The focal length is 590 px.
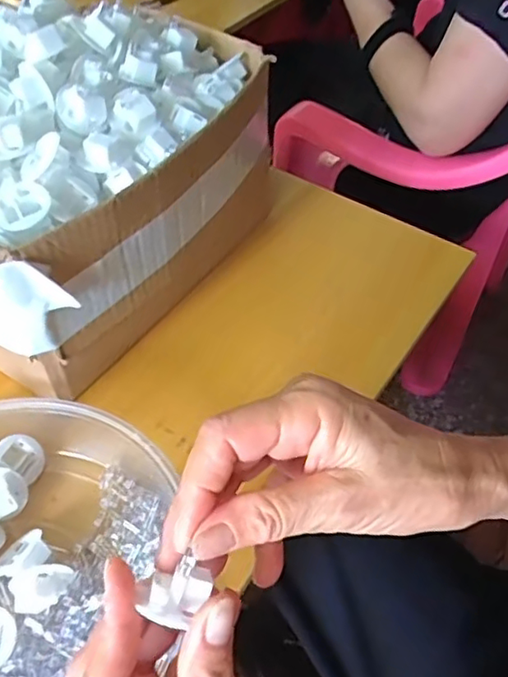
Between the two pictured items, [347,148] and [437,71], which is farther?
[347,148]

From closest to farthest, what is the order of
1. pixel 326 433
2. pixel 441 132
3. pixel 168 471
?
pixel 326 433, pixel 168 471, pixel 441 132

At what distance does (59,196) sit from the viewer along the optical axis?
34.5 centimetres

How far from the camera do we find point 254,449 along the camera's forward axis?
228 millimetres

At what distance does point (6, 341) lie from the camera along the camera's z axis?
37.2 centimetres

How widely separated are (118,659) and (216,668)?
0.115ft

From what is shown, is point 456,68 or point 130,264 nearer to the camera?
point 130,264

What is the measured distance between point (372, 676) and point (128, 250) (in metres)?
0.34

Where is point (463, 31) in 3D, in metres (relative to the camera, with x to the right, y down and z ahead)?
(0.208, -0.303, 0.579)

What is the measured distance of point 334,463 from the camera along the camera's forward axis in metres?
0.23

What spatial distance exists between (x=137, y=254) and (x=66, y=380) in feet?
0.33

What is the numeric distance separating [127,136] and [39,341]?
0.14 meters

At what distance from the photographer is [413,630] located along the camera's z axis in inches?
15.87

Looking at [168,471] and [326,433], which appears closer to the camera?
[326,433]

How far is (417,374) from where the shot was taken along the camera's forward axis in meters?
1.02

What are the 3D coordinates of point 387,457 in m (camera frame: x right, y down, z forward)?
(0.052, 0.046, 0.228)

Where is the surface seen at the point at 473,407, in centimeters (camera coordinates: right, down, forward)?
(39.1, 12.2, 103.6)

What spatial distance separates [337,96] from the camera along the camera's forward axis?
870mm

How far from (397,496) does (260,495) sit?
5.3 cm

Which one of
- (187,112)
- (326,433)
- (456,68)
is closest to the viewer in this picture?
(326,433)

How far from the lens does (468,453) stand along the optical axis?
0.808ft

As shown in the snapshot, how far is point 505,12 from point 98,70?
39.2cm

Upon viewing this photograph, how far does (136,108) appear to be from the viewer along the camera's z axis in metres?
0.37
